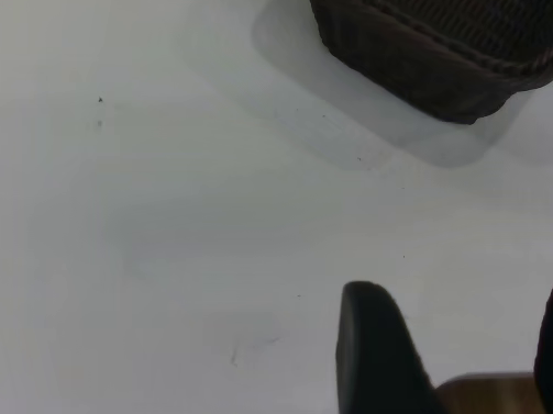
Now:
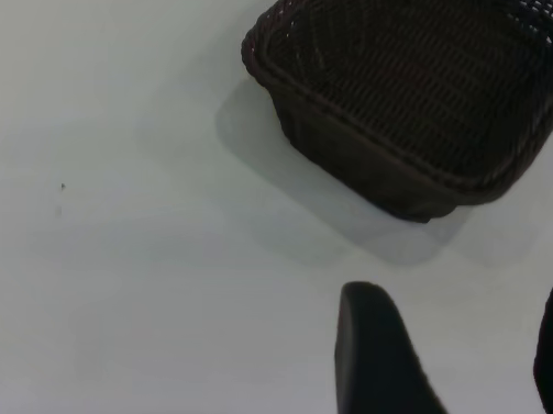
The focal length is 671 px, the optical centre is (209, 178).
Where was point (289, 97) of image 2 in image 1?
out of view
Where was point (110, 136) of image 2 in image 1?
[146, 50]
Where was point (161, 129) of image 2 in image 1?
[196, 41]
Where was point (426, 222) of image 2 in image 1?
[471, 123]
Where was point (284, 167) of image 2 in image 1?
[323, 74]
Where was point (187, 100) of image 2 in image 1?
[222, 12]
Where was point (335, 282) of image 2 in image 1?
[379, 185]
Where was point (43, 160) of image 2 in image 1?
[81, 76]
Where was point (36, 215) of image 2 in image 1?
[77, 128]
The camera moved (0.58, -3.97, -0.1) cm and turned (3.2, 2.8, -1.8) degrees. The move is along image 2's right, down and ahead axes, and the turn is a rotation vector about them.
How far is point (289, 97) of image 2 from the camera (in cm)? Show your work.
Match in image 1: out of view, so can't triangulate
Depth ≈ 44.0 cm
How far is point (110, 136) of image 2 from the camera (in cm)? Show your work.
Match in image 1: (146, 50)
Lens distortion: small
With the camera's turn undone = (146, 50) rotated by (-3.2, -2.8, 1.8) degrees = (117, 85)
Shift in y = 85 − 136 = -51 px
Pixels from centre = 85 − 178 = -93 px
Depth = (focal length × move down − pixels from centre × move ahead) / shift = (671 × (-3.97) − (-93) × (-0.1)) / (-51) = (-2663.87 − 9.3) / (-51) = -2673.17 / (-51) = 52.4 cm
